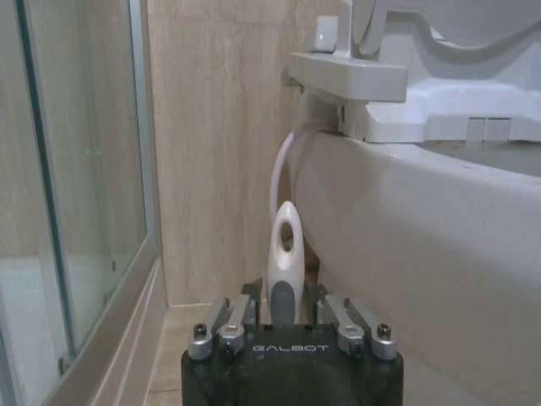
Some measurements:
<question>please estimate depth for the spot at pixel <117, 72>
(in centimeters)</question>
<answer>60 centimeters</answer>
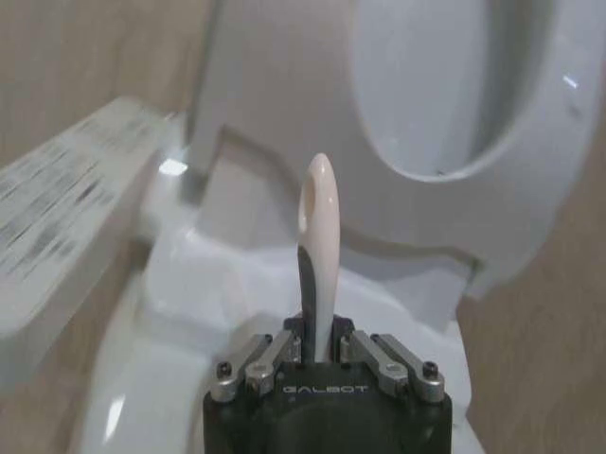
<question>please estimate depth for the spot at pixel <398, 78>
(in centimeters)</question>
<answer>35 centimeters</answer>
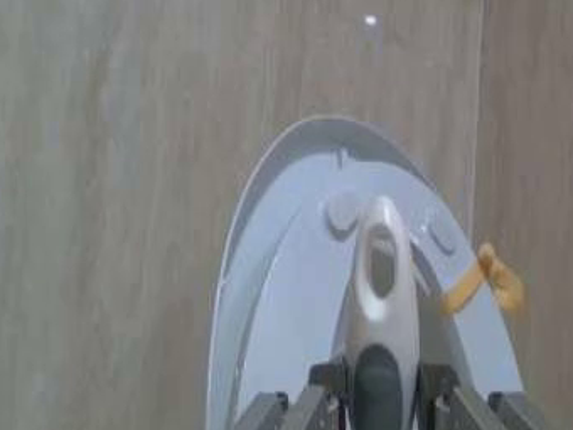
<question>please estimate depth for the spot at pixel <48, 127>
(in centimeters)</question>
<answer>69 centimeters</answer>
